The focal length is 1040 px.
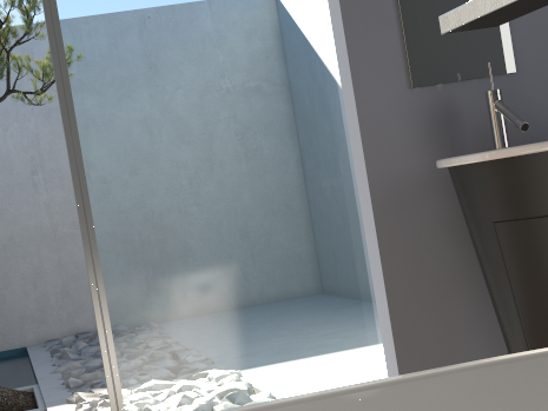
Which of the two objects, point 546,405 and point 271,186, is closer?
point 546,405

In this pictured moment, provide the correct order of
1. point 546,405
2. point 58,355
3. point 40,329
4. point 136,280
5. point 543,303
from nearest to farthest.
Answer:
point 546,405 < point 543,303 < point 136,280 < point 58,355 < point 40,329

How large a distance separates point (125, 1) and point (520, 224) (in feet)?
4.47

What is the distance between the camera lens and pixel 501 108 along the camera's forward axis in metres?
3.25

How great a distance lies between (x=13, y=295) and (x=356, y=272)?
19.6ft

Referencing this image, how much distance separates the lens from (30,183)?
8.85 meters

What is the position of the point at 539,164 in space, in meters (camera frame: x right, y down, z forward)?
(0.67, -0.10, 2.76)

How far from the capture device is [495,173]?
283cm

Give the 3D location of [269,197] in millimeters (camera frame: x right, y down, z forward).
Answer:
(-17, -26, 3340)

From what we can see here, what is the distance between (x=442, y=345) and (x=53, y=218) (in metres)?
6.06

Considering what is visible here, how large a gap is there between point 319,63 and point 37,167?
19.4ft

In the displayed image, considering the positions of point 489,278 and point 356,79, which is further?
point 356,79

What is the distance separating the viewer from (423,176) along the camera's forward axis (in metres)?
3.36

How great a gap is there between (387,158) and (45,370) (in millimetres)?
4455

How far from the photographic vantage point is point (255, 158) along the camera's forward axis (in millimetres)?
3332

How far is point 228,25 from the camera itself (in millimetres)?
3321

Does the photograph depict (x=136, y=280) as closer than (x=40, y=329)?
Yes

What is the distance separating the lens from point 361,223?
3.42 meters

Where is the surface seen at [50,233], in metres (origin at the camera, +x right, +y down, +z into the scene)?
(-1.94, 0.24, 8.89)

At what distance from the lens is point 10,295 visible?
8.78m

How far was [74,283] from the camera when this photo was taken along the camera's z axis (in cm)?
893

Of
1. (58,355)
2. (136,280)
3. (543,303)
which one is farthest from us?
(58,355)

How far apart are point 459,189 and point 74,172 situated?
3.73 ft
